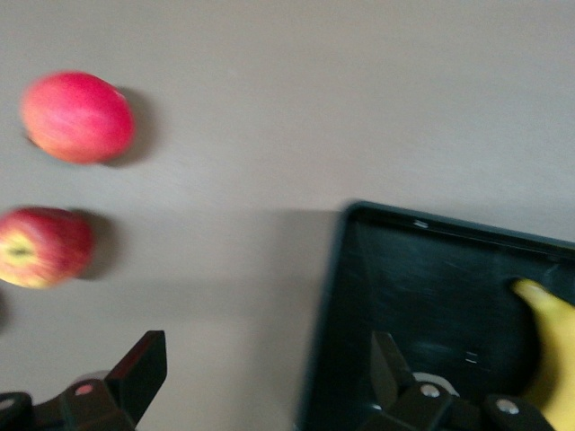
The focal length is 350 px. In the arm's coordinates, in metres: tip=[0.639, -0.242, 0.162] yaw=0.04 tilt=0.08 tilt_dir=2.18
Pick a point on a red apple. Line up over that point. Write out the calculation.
Red apple: at (47, 242)
Where the gripper would land: (287, 281)
Error right in the image ≈ -0.190 m
Error up in the image ≈ 0.046 m
Image right, in the arm's axes = (cos(yaw), sin(yaw)) = (cos(0.04), sin(0.04)) = (0.999, 0.040)
Image up, in the arm's axes = (-sin(yaw), cos(yaw)) = (-0.040, 0.999)
Move = error right × image right + error up × image up = -0.190 × (0.999, 0.040) + 0.046 × (-0.040, 0.999) = (-0.192, 0.038) m
Goal = tip + move = (0.639, -0.242) + (-0.192, 0.038) = (0.447, -0.204) m
Length of the move = √((-0.192)² + 0.038²) = 0.196 m
Lined up before the move (within 0.02 m)? 0.196 ≥ 0.02, so no
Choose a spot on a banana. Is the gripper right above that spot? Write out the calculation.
Banana: at (550, 392)
Where the gripper would land: (287, 281)
Error right in the image ≈ 0.223 m
Error up in the image ≈ -0.093 m
Image right, in the arm's axes = (cos(yaw), sin(yaw)) = (cos(0.04), sin(0.04)) = (0.999, 0.040)
Image up, in the arm's axes = (-sin(yaw), cos(yaw)) = (-0.040, 0.999)
Move = error right × image right + error up × image up = 0.223 × (0.999, 0.040) + (-0.093) × (-0.040, 0.999) = (0.226, -0.084) m
Goal = tip + move = (0.639, -0.242) + (0.226, -0.084) = (0.865, -0.326) m
Length of the move = √(0.226² + (-0.084)²) = 0.241 m
Lined up (within 0.02 m)? 0.241 ≥ 0.02, so no
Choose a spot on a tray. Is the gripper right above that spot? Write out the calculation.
Tray: at (422, 277)
Where the gripper would land: (287, 281)
Error right in the image ≈ 0.126 m
Error up in the image ≈ 0.002 m
Image right, in the arm's axes = (cos(yaw), sin(yaw)) = (cos(0.04), sin(0.04)) = (0.999, 0.040)
Image up, in the arm's axes = (-sin(yaw), cos(yaw)) = (-0.040, 0.999)
Move = error right × image right + error up × image up = 0.126 × (0.999, 0.040) + 0.002 × (-0.040, 0.999) = (0.126, 0.007) m
Goal = tip + move = (0.639, -0.242) + (0.126, 0.007) = (0.765, -0.235) m
Length of the move = √(0.126² + 0.007²) = 0.126 m
Lined up (within 0.02 m)? 0.126 ≥ 0.02, so no
